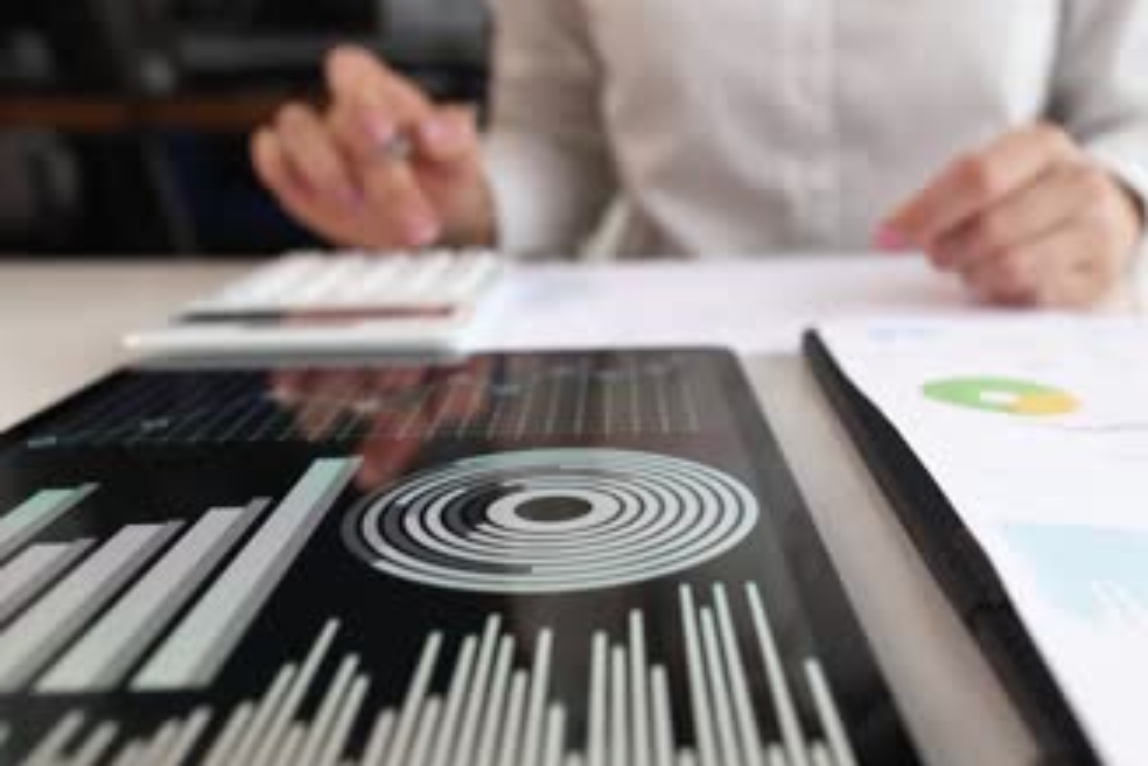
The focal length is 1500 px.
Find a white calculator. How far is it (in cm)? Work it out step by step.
Location: (337, 306)
Edges: (127, 337), (495, 281)
Apparent size = √((495 − 127)² + (337 − 281)²) = 372 px
Physical size ≈ 14.5 cm
Distance = focal length × physical size ÷ apparent size = 1500 × 14.5 ÷ 372 = 58.5 cm
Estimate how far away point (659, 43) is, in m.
0.807
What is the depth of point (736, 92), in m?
0.813
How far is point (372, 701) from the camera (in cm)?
31.9
